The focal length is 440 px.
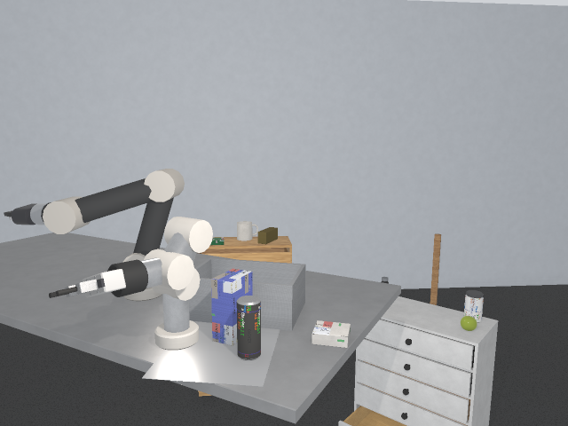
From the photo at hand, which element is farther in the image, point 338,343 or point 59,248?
point 59,248

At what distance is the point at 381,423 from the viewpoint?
7.005 feet

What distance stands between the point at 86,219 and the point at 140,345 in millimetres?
410

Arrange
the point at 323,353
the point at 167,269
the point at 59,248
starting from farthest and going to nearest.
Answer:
the point at 59,248, the point at 323,353, the point at 167,269

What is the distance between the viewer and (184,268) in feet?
3.189

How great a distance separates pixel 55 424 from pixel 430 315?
1.859m

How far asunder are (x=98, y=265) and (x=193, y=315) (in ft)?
2.286

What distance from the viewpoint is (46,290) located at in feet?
4.650

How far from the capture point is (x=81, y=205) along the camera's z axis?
4.005 feet

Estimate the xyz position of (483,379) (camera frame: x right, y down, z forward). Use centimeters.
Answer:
(83.0, 69.3, 184.3)

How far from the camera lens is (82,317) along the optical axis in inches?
47.61

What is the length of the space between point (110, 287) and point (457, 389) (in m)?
1.507

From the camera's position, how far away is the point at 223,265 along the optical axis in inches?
53.09

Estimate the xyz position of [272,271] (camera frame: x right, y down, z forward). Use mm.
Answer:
(-36, 173, 1317)

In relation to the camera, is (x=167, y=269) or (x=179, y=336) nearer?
(x=167, y=269)

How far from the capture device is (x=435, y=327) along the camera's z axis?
1862 millimetres

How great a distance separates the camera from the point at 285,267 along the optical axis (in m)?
1.307

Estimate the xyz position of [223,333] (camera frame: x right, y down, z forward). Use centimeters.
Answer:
(-14.4, 28.6, 105.1)

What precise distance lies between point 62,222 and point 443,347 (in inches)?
58.22

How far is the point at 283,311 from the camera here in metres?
1.125

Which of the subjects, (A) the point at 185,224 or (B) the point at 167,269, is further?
(A) the point at 185,224

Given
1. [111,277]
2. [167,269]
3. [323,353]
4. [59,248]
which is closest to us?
[111,277]
